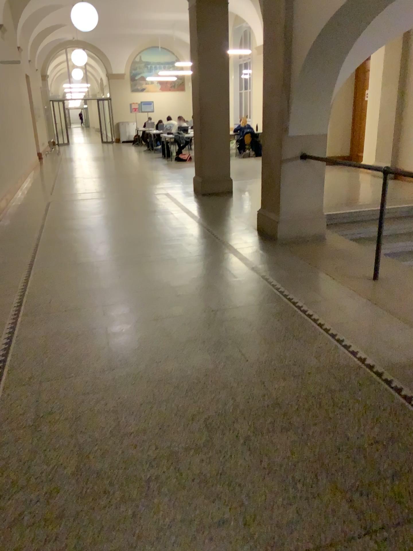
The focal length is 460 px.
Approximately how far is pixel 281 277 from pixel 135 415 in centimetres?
212

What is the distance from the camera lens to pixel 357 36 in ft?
13.7

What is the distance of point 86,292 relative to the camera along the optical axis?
3.84m

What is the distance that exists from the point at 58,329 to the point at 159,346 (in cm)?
80

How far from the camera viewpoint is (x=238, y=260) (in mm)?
4500

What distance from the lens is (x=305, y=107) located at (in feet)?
15.5

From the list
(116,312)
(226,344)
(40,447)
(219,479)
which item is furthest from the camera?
(116,312)

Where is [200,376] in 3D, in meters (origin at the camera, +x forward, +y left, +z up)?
(2.60, 0.03, -0.61)

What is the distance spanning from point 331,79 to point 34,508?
435 cm

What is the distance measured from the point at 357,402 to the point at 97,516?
1352 millimetres

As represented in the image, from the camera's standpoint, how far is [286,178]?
16.3 feet

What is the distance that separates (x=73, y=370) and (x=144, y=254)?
2182 millimetres

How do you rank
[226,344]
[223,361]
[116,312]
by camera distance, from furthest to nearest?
[116,312], [226,344], [223,361]

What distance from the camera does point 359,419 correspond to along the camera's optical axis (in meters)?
2.19

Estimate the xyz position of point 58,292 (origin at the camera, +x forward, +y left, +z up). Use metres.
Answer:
(3.86, 1.25, -0.20)

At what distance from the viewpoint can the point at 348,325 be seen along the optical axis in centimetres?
312

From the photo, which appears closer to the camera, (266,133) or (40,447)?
(40,447)

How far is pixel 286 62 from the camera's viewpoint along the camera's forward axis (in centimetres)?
460

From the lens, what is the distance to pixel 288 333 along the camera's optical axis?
3.05 m

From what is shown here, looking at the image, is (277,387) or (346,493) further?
(277,387)

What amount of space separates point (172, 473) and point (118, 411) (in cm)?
54

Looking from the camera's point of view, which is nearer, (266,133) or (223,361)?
(223,361)

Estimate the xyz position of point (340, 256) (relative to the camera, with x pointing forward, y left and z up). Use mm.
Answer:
(4535, -1337, 132)
